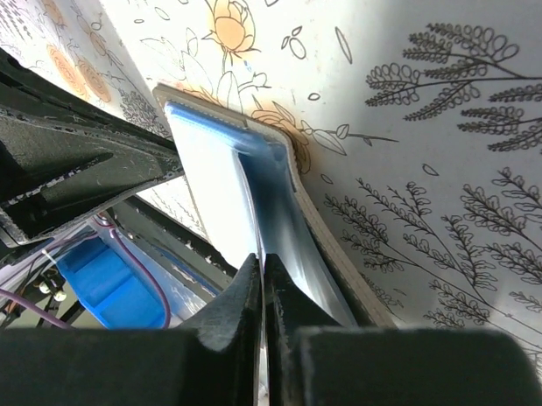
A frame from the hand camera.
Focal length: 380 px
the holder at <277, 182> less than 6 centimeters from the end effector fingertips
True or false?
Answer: True
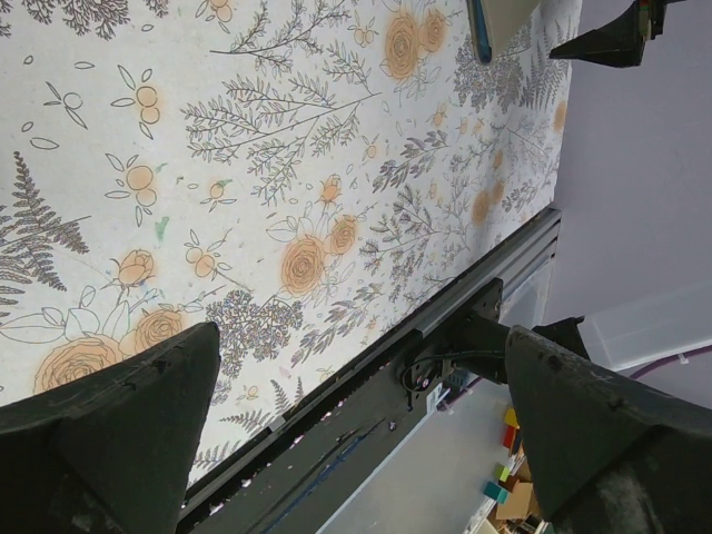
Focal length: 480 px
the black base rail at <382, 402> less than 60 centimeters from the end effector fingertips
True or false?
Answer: True
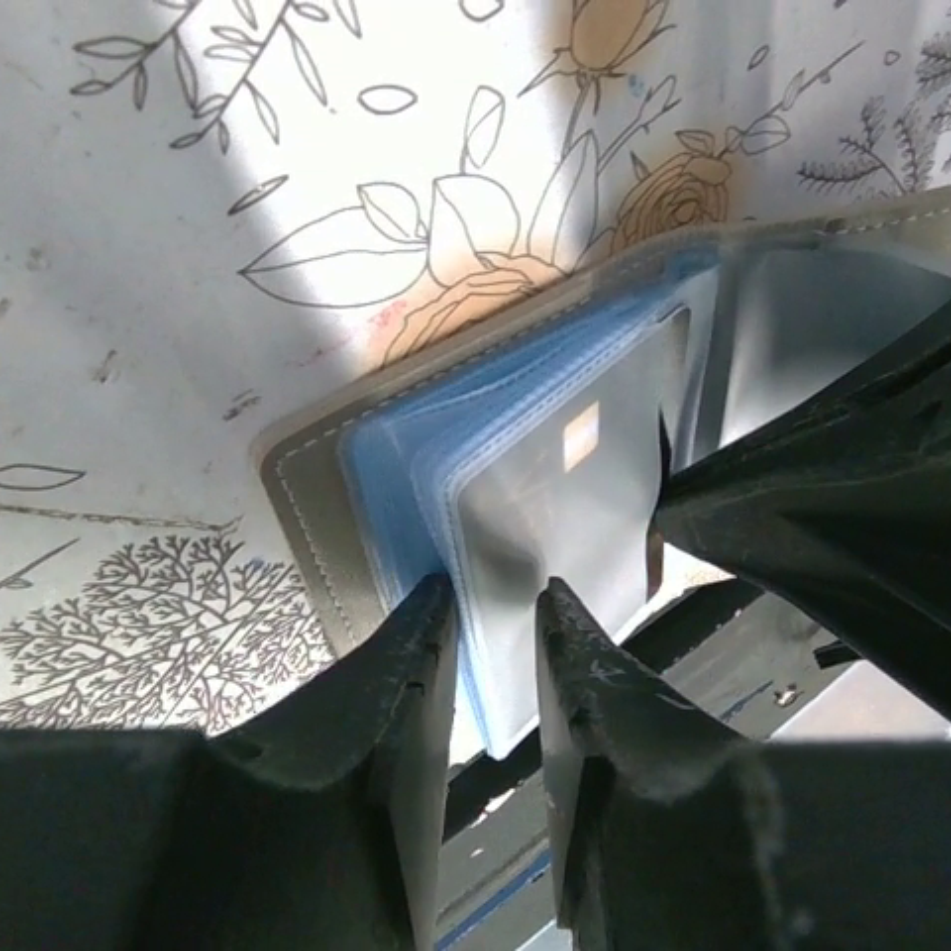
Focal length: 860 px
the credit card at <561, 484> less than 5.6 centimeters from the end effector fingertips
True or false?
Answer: True
